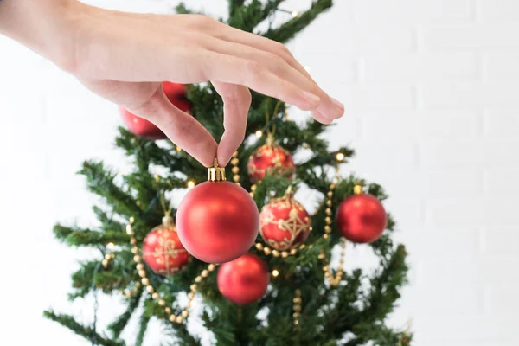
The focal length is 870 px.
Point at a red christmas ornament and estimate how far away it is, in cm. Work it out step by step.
Location: (217, 220)
Opposite edges: (215, 160), (216, 262)
Size in pixels = √((216 − 215)² + (262 − 160)²) = 102 px
True size ≈ 8.2 cm
Depth = focal length × true size / size in pixels = 870 × 8.2 / 102 = 69.9 cm
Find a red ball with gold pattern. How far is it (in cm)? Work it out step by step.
Location: (285, 223)
Opposite edges: (285, 249), (287, 191)
Size in pixels = √((287 − 285)² + (249 − 191)²) = 58 px
True size ≈ 6.2 cm
Depth = focal length × true size / size in pixels = 870 × 6.2 / 58 = 93.0 cm
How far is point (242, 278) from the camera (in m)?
0.92
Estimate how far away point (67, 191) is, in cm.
130.3
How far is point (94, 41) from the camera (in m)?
0.58
